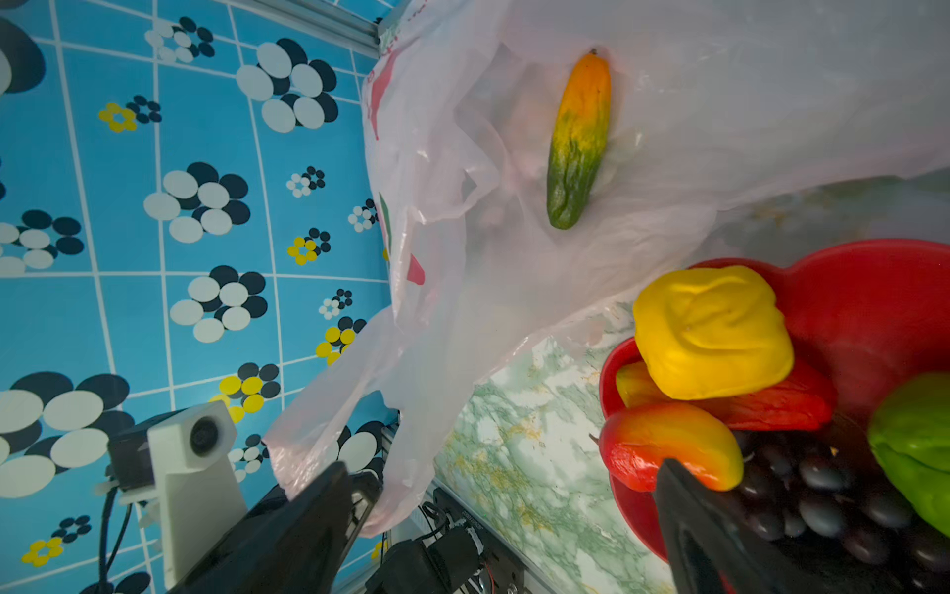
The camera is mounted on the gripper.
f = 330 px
1. The plastic bag seen at (770, 97) would vanish from the frame earliest under a pan in which direction, left or right?
Left
2. Is a leftward sweep from the image centre the one that risks meeting the plastic bag seen at (770, 97)?
No
